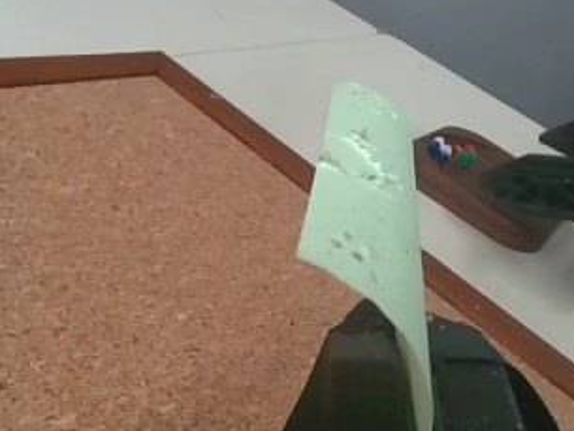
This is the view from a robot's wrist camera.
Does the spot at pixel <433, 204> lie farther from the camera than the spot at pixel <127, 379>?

yes

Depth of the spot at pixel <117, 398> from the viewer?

182 mm

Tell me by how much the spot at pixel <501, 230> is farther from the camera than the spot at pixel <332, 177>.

276 mm

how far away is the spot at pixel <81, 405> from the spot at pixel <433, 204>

243 mm

